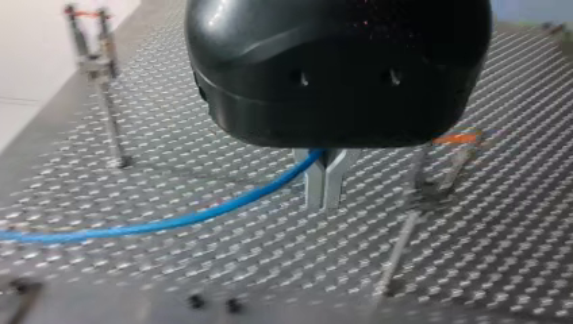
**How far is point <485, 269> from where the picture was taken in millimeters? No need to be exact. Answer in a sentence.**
The distance between the lens and point <485, 269> is 380 mm.

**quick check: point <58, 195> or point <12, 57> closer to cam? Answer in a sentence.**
In the comparison between point <58, 195> and point <12, 57>, the closer to the camera is point <58, 195>.

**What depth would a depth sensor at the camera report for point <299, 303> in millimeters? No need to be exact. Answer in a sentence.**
The camera is separated from point <299, 303> by 342 mm.

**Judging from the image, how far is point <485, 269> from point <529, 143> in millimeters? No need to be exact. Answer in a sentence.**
The distance of point <485, 269> from point <529, 143> is about 230 mm.

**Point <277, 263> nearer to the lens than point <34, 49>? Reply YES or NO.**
YES

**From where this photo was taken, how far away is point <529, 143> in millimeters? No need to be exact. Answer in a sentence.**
Point <529, 143> has a depth from the camera of 527 mm.

